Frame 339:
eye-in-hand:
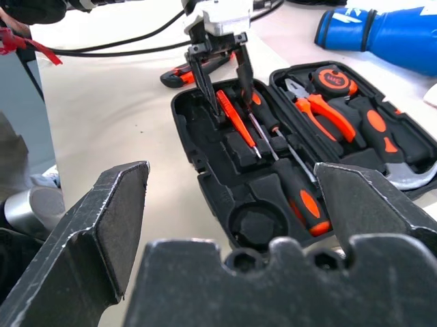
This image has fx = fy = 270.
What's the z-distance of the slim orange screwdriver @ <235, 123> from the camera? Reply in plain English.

0.325 metres or so.

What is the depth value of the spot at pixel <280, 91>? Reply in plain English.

Maybe 0.362 metres.

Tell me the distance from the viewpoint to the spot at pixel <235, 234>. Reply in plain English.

Its depth is about 0.252 metres.

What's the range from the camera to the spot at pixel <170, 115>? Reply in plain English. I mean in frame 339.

It's about 0.365 metres away.

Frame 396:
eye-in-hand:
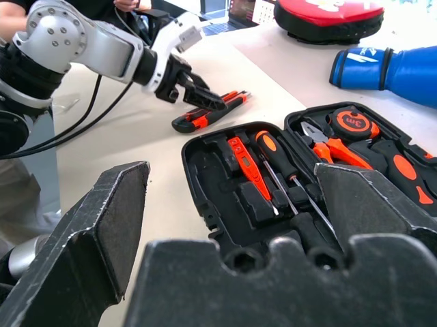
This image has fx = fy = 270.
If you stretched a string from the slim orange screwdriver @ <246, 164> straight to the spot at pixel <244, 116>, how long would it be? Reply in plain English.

They're about 0.125 metres apart.

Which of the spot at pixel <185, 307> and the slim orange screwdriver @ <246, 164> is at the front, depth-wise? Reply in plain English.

Should be the spot at pixel <185, 307>.

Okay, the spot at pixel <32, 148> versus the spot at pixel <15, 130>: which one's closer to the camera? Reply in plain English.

The spot at pixel <15, 130> sits closer.

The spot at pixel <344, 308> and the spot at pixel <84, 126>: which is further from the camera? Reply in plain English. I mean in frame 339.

The spot at pixel <84, 126> is further away.

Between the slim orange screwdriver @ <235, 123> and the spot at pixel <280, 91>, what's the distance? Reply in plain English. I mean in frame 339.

Around 0.088 metres.

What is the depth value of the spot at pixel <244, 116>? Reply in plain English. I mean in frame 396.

About 0.420 metres.

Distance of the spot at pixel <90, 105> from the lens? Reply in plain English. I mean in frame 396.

Depth: 0.426 metres.

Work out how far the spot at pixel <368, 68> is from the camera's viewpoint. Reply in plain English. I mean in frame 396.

0.433 metres from the camera.

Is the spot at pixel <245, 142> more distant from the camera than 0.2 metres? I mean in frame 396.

yes

